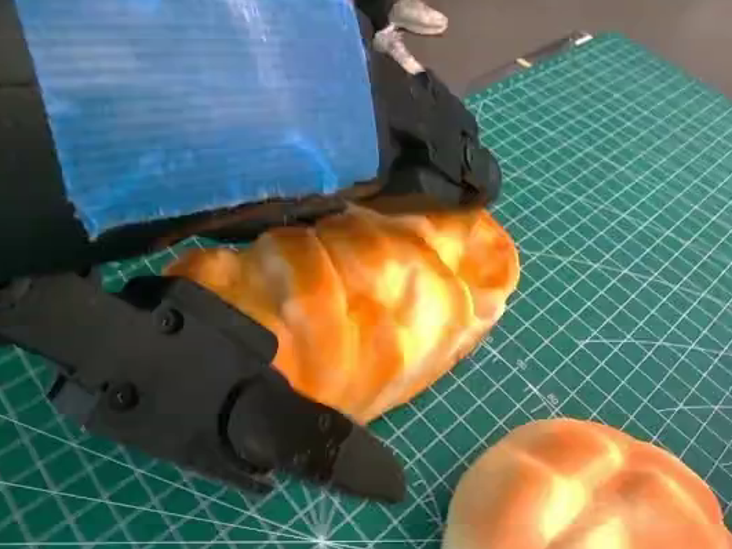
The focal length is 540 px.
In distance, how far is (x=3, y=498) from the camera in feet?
0.479

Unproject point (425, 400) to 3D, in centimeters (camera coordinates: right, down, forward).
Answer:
(2.0, 4.2, 17.7)

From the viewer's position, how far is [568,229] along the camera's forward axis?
0.770 feet

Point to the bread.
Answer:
[367,297]

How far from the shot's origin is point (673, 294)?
0.717 ft

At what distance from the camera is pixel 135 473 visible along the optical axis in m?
0.153

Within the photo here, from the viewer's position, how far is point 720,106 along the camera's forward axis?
31.4 cm

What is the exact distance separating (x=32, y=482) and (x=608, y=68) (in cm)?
35.0

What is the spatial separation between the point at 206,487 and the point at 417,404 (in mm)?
69

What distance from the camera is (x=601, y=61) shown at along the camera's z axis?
1.088 feet

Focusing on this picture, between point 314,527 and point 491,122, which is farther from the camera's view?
point 491,122

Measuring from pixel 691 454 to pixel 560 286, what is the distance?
0.244 feet

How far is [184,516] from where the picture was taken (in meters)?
0.148

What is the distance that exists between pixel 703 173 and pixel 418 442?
215 mm

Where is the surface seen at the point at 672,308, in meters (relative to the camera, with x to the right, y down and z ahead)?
(0.124, 0.014, 0.214)

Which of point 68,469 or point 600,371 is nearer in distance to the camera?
point 68,469

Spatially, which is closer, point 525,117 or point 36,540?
point 36,540

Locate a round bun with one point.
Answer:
(596, 522)

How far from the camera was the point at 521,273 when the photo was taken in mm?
216
